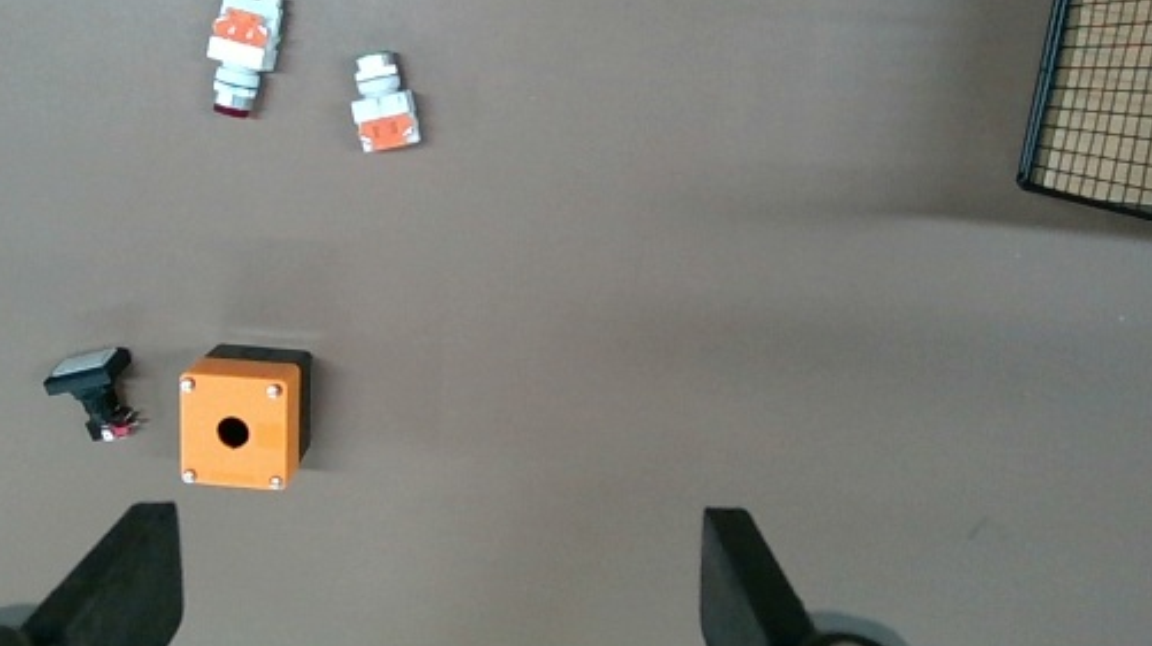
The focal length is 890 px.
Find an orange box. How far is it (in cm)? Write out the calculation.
Pixel: (247, 394)
Opposite edges: (179, 415), (308, 418)
Apparent span = sqrt((308 - 179)^2 + (418 - 415)^2) = 129 px
Actual span ≈ 8.3 cm
Depth = focal length * actual span / apparent span = 890 * 8.3 / 129 = 57.3 cm
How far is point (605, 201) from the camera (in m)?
0.603
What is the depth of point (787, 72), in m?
0.582
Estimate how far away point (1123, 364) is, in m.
0.601
